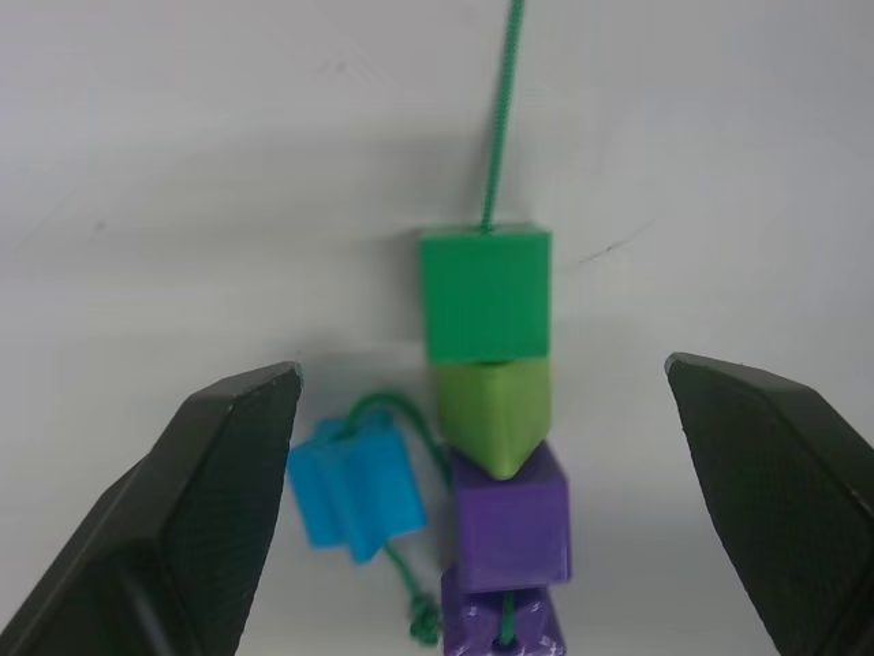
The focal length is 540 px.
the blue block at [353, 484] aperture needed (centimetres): 3.0
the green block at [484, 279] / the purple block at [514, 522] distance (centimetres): 6.2
